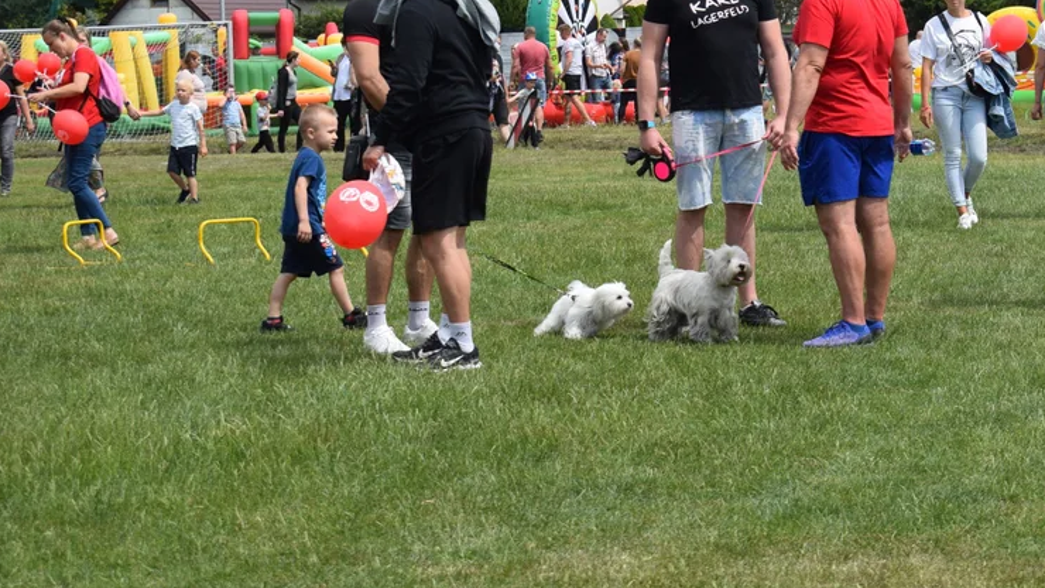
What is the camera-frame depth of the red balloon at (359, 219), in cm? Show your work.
Opposite edges: (355, 180), (355, 249)
Actual size across the line of sight ≈ 29.6 cm
Size in pixels = 249 - 180 = 69 px
Focal length ≈ 1670 px
Distance = focal length * actual size / size in pixels = 1670 * 29.6 / 69 = 716.4 cm
